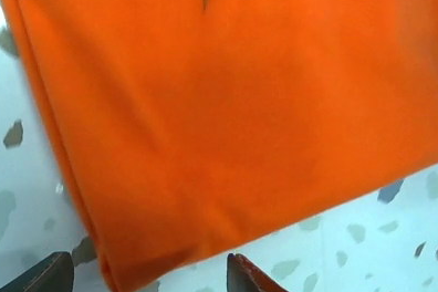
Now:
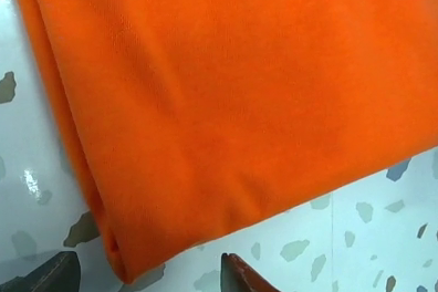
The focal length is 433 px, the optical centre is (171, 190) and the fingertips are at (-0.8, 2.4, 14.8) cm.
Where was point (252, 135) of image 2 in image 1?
[231, 169]
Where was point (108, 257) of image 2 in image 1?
[104, 275]
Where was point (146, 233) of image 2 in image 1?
[136, 254]
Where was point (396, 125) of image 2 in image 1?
[374, 154]
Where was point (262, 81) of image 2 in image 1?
[238, 122]
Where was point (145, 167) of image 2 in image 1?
[134, 198]
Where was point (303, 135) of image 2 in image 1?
[280, 167]
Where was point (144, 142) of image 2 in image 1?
[131, 178]
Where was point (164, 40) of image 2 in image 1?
[148, 89]
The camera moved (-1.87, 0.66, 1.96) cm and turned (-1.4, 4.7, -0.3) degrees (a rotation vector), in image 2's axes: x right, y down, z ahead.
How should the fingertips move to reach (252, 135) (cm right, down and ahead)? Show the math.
In image 1: (231, 169)
Lens distortion: small
Without the rotation = (231, 169) rotated by (1.4, -4.7, 0.3) degrees = (195, 159)
Disparity in x = 195 - 252 = -57 px
Pixels from centre = 195 - 171 = 24 px
Depth = (focal length × move right - pixels from centre × move ahead) / disparity = (433 × (-1.87) - 24 × 1.96) / (-57) = (-809.71 - 47.04) / (-57) = -856.75 / (-57) = 15.0 cm
Right of the camera = (x - centre x) × depth / focal length = (252 - 171) × 15.0 / 433 = 2.8 cm
Down from the camera = (y - centre y) × depth / focal length = (135 - 190) × 15.0 / 433 = -1.9 cm
Offset = (right, down, depth) - fingertips = (2.8, -1.9, 15.0) - (-0.8, 2.4, 14.8) = (3.6, -4.3, 0.2) cm
Would the fingertips close on that exact spot? no
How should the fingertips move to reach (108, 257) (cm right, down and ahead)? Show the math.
In image 1: (104, 275)
Lens distortion: small
Without the rotation = (104, 275) rotated by (1.4, -4.7, 0.3) degrees = (67, 265)
Disparity in x = 67 - 108 = -41 px
Pixels from centre = 67 - 171 = -104 px
Depth = (focal length × move right - pixels from centre × move ahead) / disparity = (433 × (-1.87) - (-104) × 1.96) / (-41) = (-809.71 - (-203.84)) / (-41) = -605.87 / (-41) = 14.8 cm
Right of the camera = (x - centre x) × depth / focal length = (108 - 171) × 14.8 / 433 = -2.2 cm
Down from the camera = (y - centre y) × depth / focal length = (257 - 190) × 14.8 / 433 = 2.3 cm
Offset = (right, down, depth) - fingertips = (-2.2, 2.3, 14.8) - (-0.8, 2.4, 14.8) = (-1.4, -0.1, 0.0) cm
Would the fingertips close on that exact spot? yes
